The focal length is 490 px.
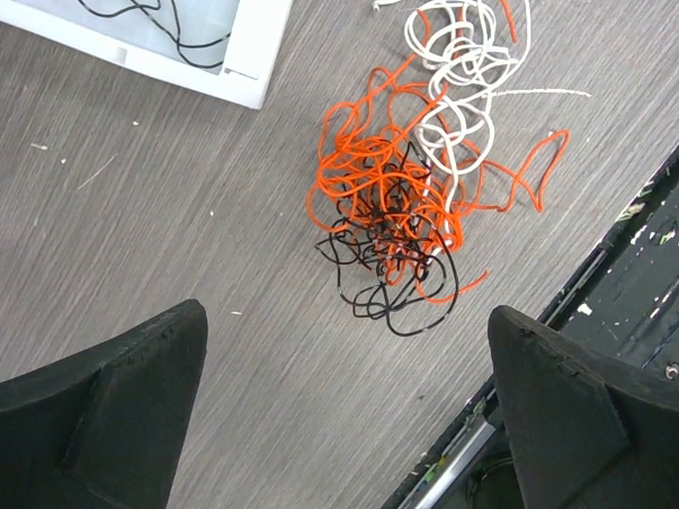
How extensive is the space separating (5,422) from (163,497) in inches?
2.56

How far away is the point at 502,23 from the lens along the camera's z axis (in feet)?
0.92

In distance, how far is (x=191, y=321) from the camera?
0.448 feet

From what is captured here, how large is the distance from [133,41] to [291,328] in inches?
8.07

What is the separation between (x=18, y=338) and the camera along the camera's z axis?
35.3 centimetres

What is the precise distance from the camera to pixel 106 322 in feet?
1.13

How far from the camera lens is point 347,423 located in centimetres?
34.9

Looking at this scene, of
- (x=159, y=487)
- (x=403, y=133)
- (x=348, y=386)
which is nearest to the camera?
(x=159, y=487)

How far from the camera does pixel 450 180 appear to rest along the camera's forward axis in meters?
0.30

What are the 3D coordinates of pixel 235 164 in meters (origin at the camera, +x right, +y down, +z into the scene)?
(-0.066, -0.057, 0.312)

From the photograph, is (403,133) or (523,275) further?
(523,275)

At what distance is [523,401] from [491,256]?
8.10 inches

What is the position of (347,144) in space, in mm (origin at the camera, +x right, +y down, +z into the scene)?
(5, -61, 270)

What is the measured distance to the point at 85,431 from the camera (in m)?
0.08

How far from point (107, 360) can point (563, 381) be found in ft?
0.29

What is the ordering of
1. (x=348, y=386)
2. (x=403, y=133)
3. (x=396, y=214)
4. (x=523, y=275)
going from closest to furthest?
(x=396, y=214) < (x=403, y=133) < (x=523, y=275) < (x=348, y=386)

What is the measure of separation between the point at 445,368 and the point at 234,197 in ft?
0.60

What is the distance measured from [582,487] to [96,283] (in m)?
0.33

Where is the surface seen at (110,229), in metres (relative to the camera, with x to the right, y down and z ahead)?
(-0.152, -0.017, 0.328)

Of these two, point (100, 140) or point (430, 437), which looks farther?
point (430, 437)

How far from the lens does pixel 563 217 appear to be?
0.995 ft

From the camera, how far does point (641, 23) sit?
0.897 feet

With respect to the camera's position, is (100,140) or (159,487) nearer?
(159,487)
